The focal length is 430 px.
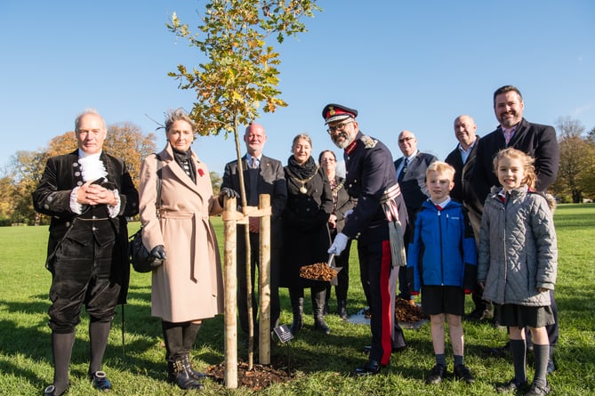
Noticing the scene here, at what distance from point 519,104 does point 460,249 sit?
5.53ft

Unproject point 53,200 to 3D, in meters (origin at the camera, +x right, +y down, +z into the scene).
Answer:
(-2.20, 0.02, 3.89)

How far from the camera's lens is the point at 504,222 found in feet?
12.7

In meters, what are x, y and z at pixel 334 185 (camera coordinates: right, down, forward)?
(0.61, -0.20, 7.07)

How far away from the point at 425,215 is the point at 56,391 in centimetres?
383

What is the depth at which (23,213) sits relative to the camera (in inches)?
2309

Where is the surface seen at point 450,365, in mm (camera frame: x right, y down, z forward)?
(1584, 1731, 4465)

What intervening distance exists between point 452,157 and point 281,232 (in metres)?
2.80

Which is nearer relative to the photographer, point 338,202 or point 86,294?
point 86,294

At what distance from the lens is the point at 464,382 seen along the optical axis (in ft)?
13.0

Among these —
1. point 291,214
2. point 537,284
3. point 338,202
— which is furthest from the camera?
point 338,202

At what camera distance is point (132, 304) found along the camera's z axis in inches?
320

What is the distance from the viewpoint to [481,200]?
5.20 meters

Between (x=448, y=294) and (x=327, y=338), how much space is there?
2.02 metres

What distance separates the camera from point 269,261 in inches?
180

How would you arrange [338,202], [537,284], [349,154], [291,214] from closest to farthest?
[537,284] → [349,154] → [291,214] → [338,202]

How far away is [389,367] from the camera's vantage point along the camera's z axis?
4438 mm

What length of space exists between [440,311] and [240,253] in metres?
2.56

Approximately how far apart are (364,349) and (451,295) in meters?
1.44

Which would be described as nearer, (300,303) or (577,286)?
(300,303)

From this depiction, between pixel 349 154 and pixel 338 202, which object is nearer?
pixel 349 154

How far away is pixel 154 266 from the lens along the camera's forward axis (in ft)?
12.9

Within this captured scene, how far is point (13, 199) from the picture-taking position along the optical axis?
192 ft
